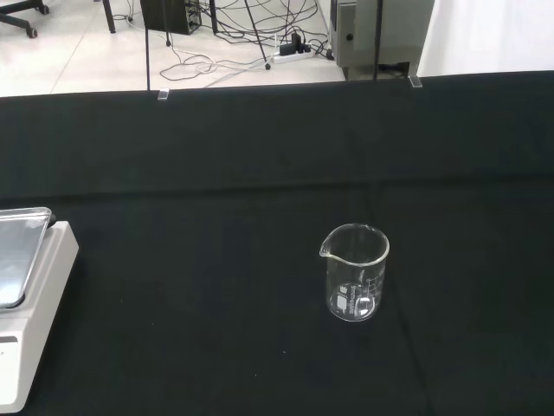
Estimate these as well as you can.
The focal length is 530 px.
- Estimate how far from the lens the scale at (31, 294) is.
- Approximately 58.5 centimeters.
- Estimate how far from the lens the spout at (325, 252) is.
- Approximately 59.7 centimeters.
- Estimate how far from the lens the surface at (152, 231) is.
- Approximately 73.5 centimeters.
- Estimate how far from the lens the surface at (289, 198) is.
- Approximately 79.1 centimeters.
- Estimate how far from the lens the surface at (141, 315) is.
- Approximately 62.7 centimeters.
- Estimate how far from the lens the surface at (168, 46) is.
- Approximately 261.5 centimeters.
